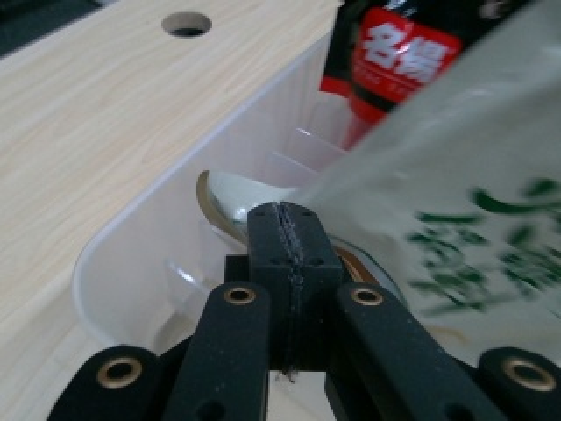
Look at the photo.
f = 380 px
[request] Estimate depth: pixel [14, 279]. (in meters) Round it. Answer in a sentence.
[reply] The camera sees pixel [14, 279] at a depth of 0.20 m.
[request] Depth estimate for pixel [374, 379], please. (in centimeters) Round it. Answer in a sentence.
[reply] From the viewpoint of this photo, pixel [374, 379] is 6 cm away.
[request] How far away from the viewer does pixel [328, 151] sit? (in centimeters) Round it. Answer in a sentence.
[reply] From the lens, pixel [328, 151] is about 20 cm away.
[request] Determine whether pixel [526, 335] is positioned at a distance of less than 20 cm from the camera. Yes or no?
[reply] Yes
